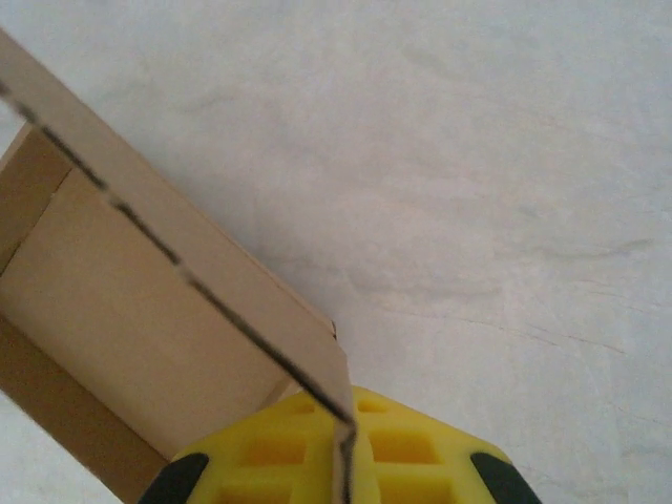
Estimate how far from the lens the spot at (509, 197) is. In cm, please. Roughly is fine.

26

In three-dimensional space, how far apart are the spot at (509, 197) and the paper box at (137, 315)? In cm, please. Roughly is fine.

25

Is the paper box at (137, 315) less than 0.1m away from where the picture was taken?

No

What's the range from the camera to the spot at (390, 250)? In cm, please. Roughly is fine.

26

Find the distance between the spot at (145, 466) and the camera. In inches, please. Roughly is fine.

10

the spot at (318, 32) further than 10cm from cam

Yes

